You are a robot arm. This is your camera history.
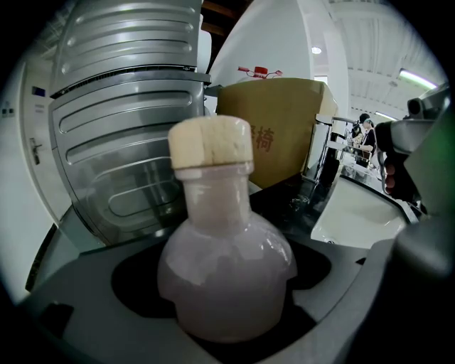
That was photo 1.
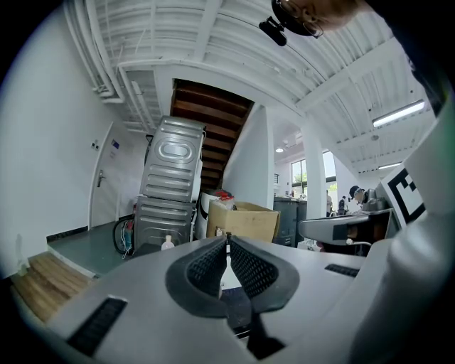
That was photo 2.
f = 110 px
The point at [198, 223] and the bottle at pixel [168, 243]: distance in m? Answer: Around 1.158 m
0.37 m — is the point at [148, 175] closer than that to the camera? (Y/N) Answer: N
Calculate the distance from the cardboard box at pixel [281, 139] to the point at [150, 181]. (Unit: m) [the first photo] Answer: Around 0.454 m
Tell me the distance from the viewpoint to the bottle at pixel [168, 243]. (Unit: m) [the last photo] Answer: Around 0.522 m
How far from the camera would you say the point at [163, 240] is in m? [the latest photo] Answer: Around 0.795 m
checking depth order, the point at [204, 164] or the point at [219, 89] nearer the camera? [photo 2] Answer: The point at [219, 89]
